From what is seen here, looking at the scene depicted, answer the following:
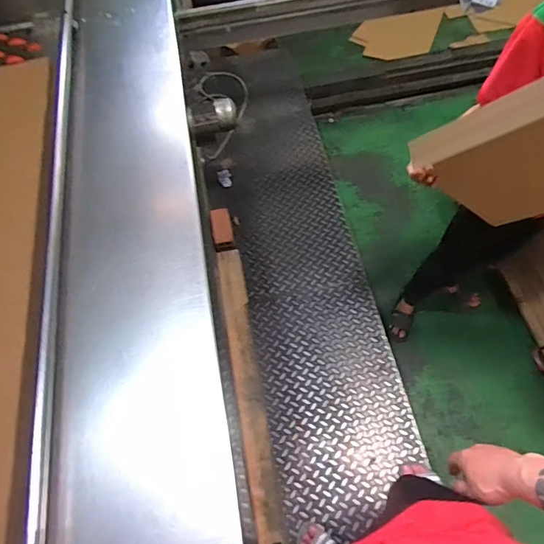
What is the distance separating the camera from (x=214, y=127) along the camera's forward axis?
1.484 meters

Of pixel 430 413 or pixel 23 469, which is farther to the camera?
pixel 430 413

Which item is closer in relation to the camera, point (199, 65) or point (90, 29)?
point (90, 29)

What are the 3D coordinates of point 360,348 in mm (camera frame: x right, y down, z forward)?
(314, 270, 1562)

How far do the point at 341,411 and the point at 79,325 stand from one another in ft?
3.008

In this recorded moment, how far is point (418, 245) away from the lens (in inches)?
85.32

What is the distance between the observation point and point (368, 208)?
2.224 meters

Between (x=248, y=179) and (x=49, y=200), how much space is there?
103.3cm

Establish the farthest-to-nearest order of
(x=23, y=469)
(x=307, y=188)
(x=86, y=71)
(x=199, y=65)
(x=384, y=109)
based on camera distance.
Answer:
1. (x=384, y=109)
2. (x=199, y=65)
3. (x=307, y=188)
4. (x=86, y=71)
5. (x=23, y=469)

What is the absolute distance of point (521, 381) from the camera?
175.1cm

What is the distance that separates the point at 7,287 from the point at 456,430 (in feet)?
5.720

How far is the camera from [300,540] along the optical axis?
127.7cm

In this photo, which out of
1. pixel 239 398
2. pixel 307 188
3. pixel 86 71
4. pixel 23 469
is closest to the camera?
pixel 23 469

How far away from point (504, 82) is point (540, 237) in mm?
873

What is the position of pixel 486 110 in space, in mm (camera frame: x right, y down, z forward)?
(505, -380, 1011)

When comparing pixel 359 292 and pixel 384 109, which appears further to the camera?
pixel 384 109

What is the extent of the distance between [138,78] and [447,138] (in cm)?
84.4

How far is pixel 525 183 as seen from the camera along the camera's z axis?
1.471 meters

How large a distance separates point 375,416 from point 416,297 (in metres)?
0.782

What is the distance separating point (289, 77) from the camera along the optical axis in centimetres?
220.1

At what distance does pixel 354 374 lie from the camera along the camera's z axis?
1519 mm

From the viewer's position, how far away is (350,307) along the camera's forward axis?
163.2cm

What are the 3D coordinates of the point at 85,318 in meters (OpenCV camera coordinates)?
(-0.353, 0.089, 0.852)
